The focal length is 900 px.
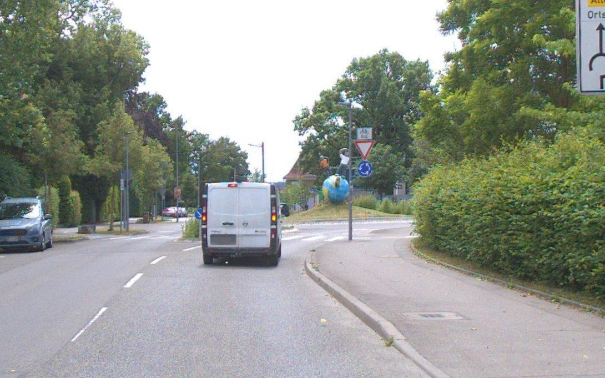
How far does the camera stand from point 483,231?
17103 mm

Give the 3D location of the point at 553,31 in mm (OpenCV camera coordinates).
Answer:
(5664, -3388, 20618)

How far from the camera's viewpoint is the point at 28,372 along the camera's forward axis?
26.1 ft

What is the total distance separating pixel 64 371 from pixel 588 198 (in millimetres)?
7458

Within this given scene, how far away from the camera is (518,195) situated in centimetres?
1532

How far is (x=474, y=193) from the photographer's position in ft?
58.8

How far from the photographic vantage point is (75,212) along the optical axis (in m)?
58.1

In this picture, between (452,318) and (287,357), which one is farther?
(452,318)

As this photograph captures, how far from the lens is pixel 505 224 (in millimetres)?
16041

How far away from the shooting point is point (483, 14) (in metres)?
22.5

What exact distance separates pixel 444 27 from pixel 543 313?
16138 mm

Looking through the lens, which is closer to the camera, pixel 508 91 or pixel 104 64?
pixel 508 91

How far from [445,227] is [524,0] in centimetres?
553

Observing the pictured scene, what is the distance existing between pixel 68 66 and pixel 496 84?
169 ft

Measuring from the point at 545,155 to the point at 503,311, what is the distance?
4080 millimetres

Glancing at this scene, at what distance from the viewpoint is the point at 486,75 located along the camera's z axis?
24609mm

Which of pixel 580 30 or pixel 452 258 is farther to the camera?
pixel 452 258

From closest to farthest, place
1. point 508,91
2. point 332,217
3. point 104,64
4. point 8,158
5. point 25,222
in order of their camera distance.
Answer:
point 508,91 < point 25,222 < point 8,158 < point 332,217 < point 104,64

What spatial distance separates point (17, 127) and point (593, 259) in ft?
108

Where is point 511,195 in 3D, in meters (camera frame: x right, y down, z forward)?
(3.60, 0.11, 15.65)

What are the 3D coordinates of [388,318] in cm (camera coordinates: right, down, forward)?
(105, 152, 1112)

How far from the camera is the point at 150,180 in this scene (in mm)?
74325

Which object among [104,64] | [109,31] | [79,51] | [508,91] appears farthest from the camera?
[104,64]
